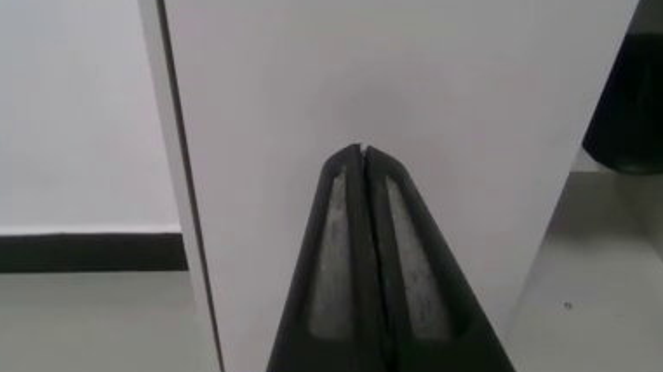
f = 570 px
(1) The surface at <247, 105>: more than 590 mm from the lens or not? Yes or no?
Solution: no
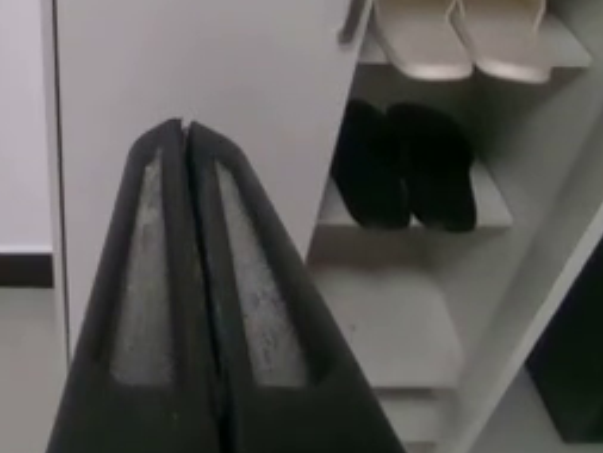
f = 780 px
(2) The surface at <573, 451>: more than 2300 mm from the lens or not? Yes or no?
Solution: no
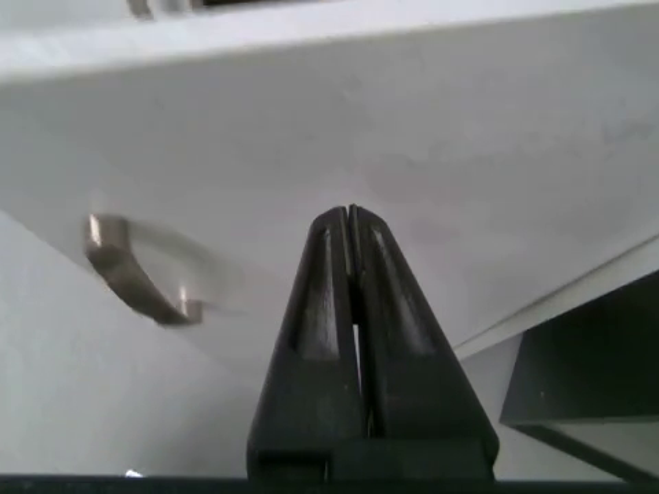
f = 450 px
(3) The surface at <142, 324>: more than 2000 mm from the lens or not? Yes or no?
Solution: no
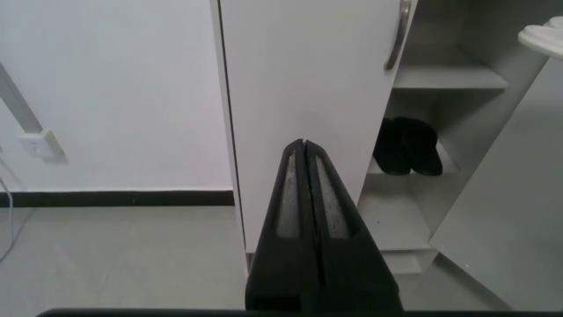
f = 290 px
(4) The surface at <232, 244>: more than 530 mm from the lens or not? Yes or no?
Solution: yes
